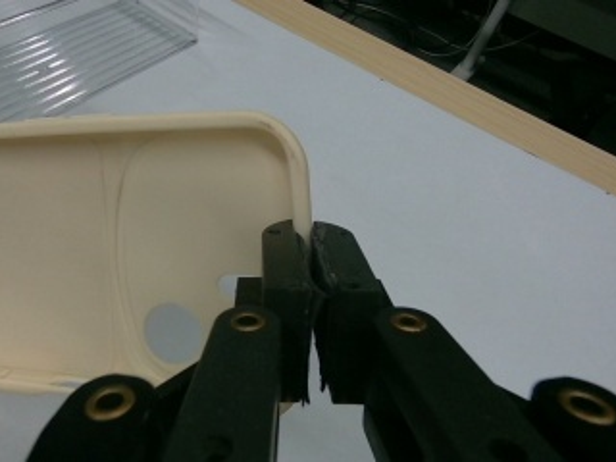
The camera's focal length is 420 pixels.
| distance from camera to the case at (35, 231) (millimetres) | 99 |
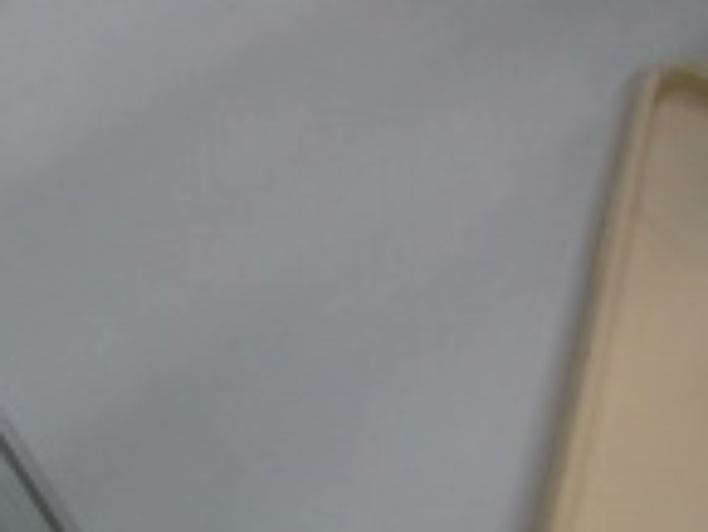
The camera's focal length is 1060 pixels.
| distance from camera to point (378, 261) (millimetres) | 272 |
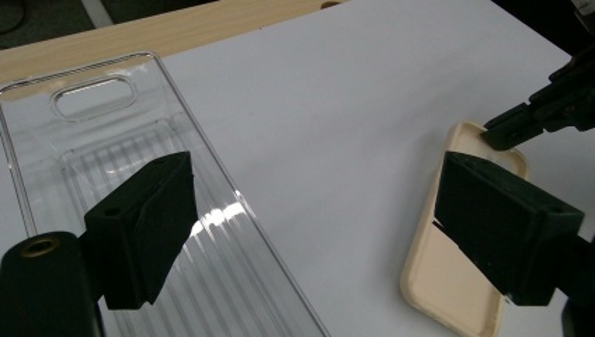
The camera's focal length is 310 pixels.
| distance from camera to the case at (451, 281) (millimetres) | 242 |
